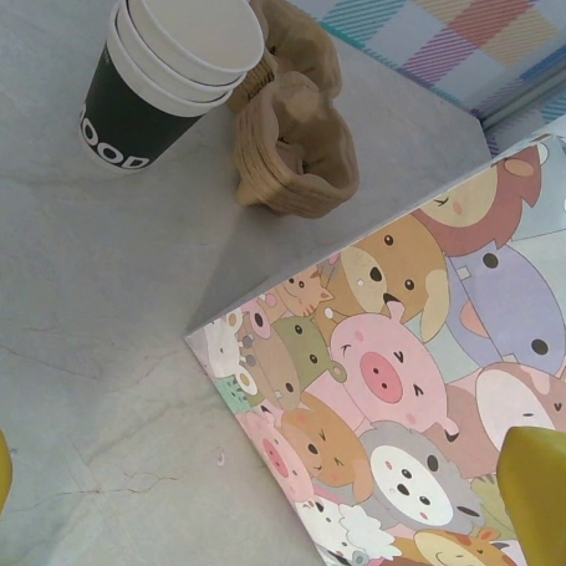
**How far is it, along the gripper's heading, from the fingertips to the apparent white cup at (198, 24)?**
Around 9.7 inches

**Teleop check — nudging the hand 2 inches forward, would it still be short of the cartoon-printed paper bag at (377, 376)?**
Yes

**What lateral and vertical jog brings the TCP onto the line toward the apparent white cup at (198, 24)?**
Left 1.2 inches and up 3.0 inches

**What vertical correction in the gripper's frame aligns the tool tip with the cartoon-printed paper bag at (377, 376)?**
Down 3.0 inches

